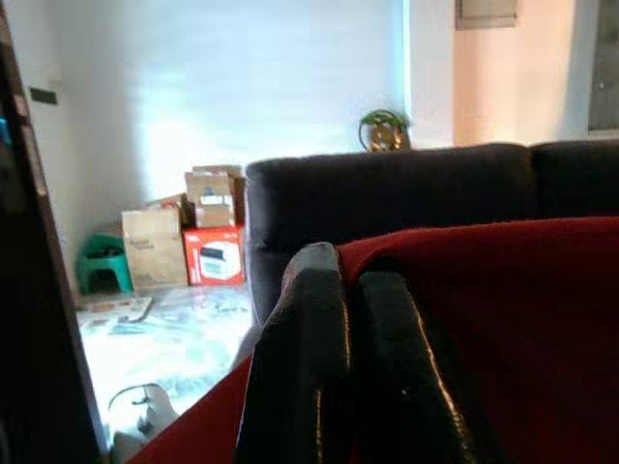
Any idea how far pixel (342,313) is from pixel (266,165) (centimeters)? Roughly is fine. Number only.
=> 84
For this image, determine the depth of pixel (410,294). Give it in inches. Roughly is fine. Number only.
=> 3
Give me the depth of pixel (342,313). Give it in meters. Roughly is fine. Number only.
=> 0.06
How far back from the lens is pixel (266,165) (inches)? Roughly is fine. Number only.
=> 35
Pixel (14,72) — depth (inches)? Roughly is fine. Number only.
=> 35
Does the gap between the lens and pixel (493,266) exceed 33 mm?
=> Yes.
